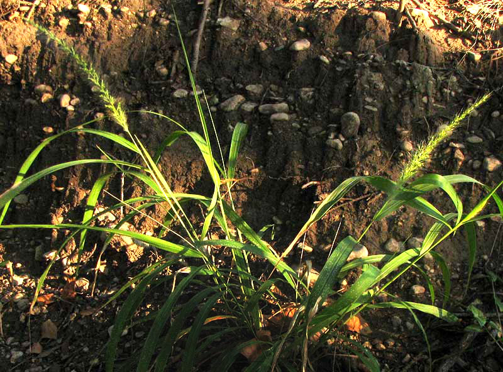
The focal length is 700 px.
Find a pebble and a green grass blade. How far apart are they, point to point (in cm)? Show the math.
Pebble: pixel (273, 108), depth ≈ 83.8 cm
Green grass blade: pixel (419, 308), depth ≈ 63.5 cm
Gap in the image plane ≈ 24.1 cm
Depth gap = 83.8 - 63.5 = 20.3 cm
Distance = √(gap in the image plane² + depth gap²) = √(24.1² + 20.3²) = 31.5 cm
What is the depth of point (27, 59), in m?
0.901
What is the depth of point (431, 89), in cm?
83.3
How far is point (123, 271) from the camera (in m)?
0.776
